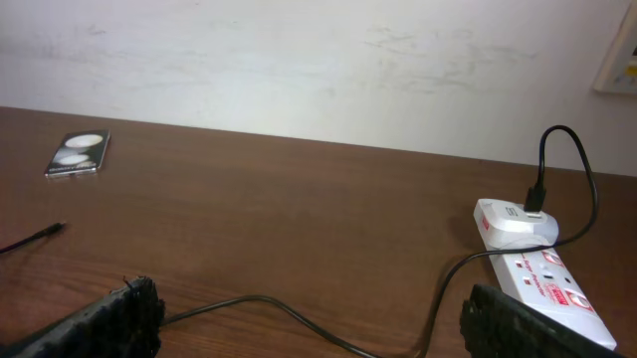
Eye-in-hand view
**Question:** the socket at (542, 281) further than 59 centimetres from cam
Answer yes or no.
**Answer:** no

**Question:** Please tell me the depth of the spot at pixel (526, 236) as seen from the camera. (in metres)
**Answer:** approx. 0.324 metres

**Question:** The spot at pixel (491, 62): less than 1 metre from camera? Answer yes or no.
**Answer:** yes

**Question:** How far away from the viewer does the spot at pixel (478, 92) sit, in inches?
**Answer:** approx. 21.4 inches

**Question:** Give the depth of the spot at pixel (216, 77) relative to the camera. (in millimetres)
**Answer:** approx. 608 millimetres

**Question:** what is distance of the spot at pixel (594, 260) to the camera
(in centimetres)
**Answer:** approx. 36.9 centimetres

